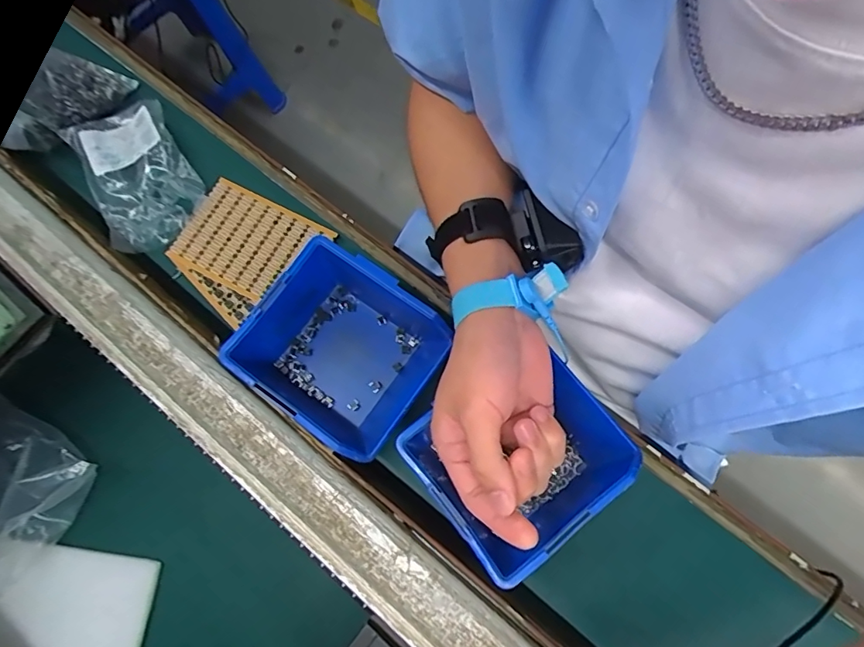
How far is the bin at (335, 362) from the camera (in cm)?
39.1
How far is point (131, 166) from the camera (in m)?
0.459
